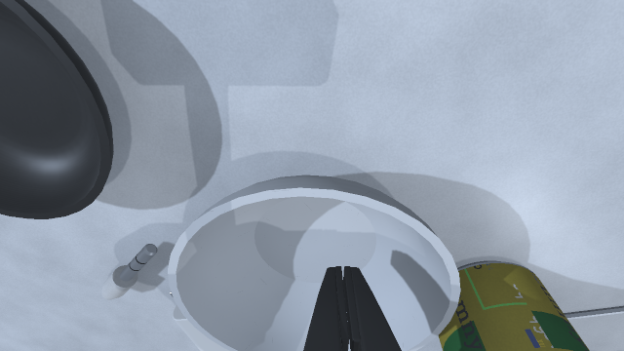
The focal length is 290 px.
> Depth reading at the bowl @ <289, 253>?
14.2 centimeters
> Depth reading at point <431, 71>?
9.7 centimeters
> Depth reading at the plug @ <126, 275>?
14.9 centimeters
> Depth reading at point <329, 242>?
13.6 centimeters
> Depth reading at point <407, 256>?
12.5 centimeters
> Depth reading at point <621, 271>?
14.1 centimeters
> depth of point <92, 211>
13.9 centimeters
